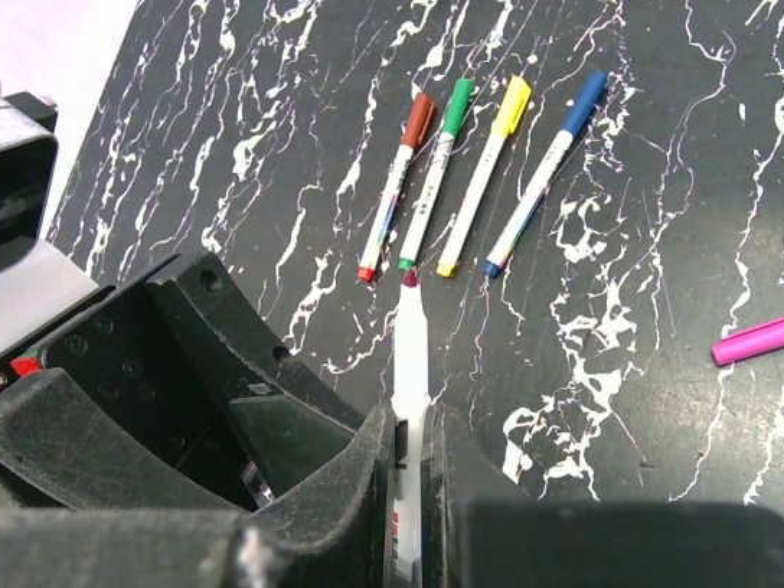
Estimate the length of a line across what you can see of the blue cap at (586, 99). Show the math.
Actual size ≈ 4.2 cm
Opposite edges: (568, 131), (603, 72)
Size in the image = √((603 - 568)² + (131 - 72)²) = 69 px
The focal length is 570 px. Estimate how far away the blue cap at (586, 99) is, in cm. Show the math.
Distance = focal length × actual size / size in the image = 570 × 4.2 / 69 = 34.7 cm
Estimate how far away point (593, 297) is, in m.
0.330
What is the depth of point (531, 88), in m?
0.379
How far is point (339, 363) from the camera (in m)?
0.397
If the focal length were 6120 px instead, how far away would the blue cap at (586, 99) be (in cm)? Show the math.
Distance = focal length × actual size / size in the image = 6120 × 4.2 / 69 = 372.5 cm
